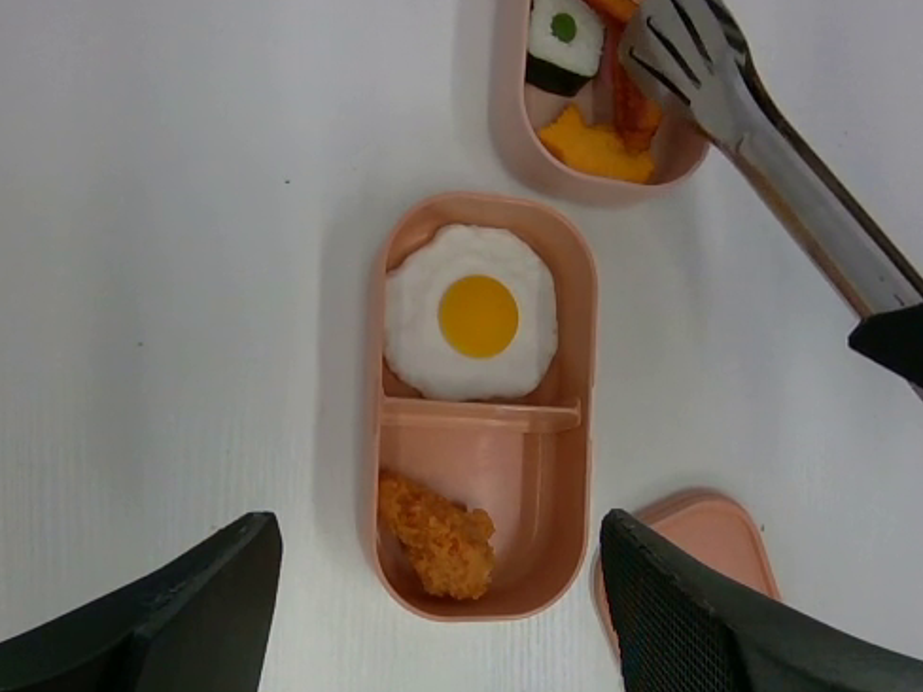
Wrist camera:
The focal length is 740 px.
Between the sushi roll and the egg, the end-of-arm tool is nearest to the egg.
